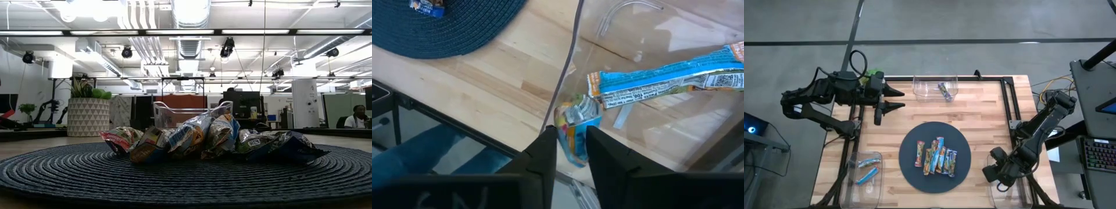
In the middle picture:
(1) Across and up/down, how far is the blue-wrapped bar at (668, 81) from where the TCP is pointing in inches? A rough figure will do. Spell it out.
Solution: Three inches right, one inch up.
(2) How much reach is still needed along the approach axis to get level with the blue-wrapped bar at (668, 81) in inches? A rough figure will do. Spell it out.
Solution: Two inches.
